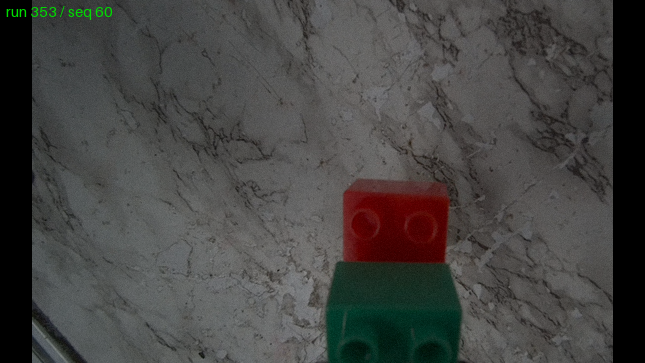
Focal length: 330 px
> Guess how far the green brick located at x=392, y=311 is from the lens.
Depth: 0.070 m.
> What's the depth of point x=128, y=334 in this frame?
0.283 m from the camera.
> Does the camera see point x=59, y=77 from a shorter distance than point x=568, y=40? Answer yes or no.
No
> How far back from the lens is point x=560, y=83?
Depth: 0.178 m.
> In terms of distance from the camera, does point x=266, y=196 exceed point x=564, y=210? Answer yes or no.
Yes
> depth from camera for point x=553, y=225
0.187 m from the camera.
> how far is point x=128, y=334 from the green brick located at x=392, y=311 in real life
Estimated: 0.280 m.
